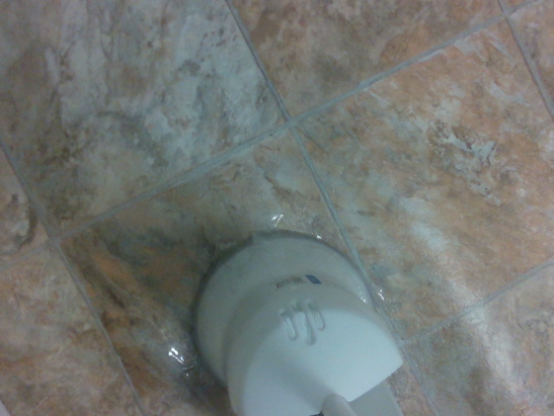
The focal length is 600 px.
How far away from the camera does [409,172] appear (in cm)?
47.0

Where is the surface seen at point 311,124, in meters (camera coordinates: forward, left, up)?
(0.462, -0.027, 0.064)

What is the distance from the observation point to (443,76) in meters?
0.471

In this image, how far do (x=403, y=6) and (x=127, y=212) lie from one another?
0.868 feet

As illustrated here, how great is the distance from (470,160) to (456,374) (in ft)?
0.565

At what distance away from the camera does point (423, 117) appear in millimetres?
470

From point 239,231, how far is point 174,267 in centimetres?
5.6

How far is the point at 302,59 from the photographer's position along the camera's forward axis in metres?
0.458

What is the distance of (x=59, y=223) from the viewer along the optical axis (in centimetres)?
44.7

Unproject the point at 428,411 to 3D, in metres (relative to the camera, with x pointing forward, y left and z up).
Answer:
(0.482, -0.121, -0.162)

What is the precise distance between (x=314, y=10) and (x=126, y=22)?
14.0cm

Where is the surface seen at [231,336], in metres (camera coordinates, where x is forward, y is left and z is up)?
(0.353, 0.027, -0.075)

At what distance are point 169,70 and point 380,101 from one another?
163 millimetres

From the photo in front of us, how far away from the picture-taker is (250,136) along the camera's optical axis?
0.458 m

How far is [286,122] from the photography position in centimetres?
46.0

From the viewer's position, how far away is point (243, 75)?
0.455 m

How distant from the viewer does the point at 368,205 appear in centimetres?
46.9

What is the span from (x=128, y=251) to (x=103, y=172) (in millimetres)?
62
